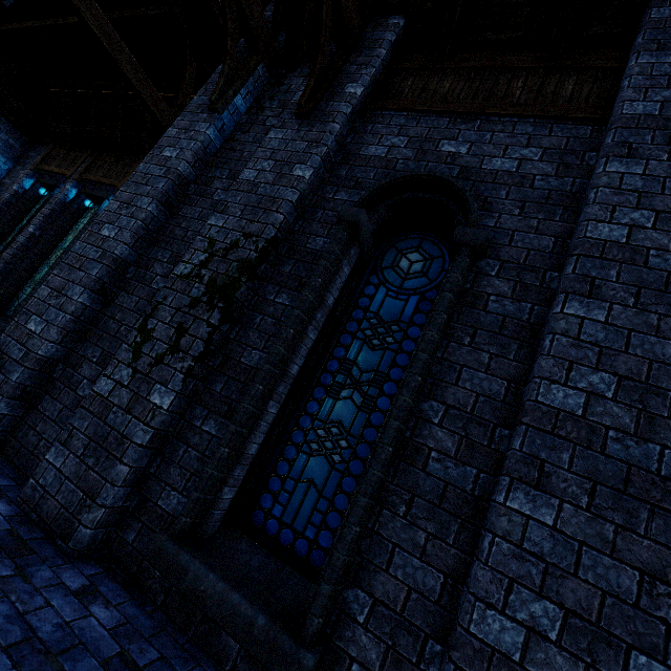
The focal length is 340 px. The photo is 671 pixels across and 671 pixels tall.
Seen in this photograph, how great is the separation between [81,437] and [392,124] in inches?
200

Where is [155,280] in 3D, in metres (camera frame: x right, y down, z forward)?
(-2.33, -0.71, 4.34)

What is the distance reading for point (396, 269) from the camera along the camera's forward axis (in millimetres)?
3986

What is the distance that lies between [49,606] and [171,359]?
6.45 ft

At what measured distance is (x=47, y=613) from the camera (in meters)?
2.21

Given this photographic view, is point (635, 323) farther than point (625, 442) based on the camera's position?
Yes

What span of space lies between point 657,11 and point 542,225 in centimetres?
284

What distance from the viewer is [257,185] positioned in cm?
414

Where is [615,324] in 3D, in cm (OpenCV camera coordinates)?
(205, -8, 245)

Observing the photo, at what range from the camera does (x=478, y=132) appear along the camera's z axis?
155 inches

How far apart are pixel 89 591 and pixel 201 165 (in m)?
5.15

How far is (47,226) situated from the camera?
11.6 m

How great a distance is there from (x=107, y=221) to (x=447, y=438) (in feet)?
16.7

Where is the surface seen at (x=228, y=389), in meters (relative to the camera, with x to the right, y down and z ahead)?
(-1.09, 0.55, 3.40)

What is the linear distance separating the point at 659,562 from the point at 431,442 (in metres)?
1.40

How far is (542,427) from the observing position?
231cm

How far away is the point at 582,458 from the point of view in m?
2.18

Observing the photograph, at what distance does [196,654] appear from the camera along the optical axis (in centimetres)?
247

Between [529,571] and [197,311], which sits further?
[197,311]

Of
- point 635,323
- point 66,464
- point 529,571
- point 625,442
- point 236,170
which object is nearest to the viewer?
point 529,571

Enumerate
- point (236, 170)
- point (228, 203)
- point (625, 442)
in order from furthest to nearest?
point (236, 170) > point (228, 203) > point (625, 442)

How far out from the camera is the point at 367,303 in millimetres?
3904

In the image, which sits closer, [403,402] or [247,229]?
[403,402]
